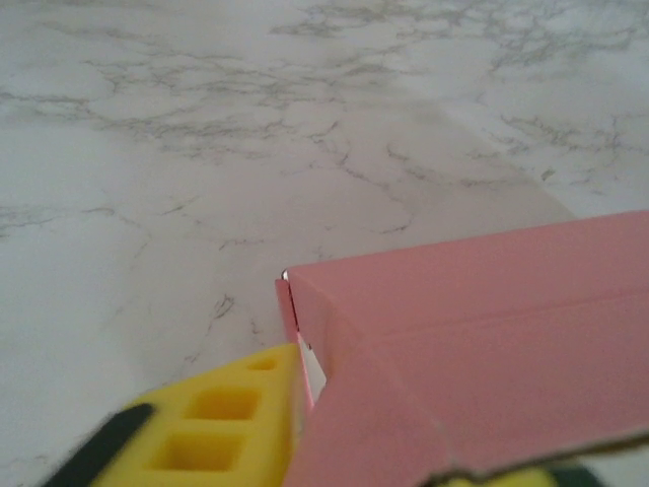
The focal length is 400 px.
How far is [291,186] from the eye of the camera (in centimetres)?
24.6

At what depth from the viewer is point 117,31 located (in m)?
0.341

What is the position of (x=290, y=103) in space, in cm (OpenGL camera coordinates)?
(-2.4, 10.2, -29.5)

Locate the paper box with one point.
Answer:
(487, 345)

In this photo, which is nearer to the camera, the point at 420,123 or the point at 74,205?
the point at 74,205

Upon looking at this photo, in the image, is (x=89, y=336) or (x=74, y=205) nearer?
(x=89, y=336)

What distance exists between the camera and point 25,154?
248 millimetres

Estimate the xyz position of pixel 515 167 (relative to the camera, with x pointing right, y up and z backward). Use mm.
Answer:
(131, 50, -268)

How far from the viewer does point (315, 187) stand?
0.246 m

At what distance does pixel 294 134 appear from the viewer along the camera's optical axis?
0.901 ft

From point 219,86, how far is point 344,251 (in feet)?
0.573

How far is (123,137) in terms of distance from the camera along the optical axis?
26.3cm

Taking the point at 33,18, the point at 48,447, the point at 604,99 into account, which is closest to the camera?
the point at 48,447

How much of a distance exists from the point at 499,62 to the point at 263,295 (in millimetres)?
302

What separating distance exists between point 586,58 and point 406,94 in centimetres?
19.4

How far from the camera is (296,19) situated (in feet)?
1.222

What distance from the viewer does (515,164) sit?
0.884 ft

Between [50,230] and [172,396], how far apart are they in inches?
7.71
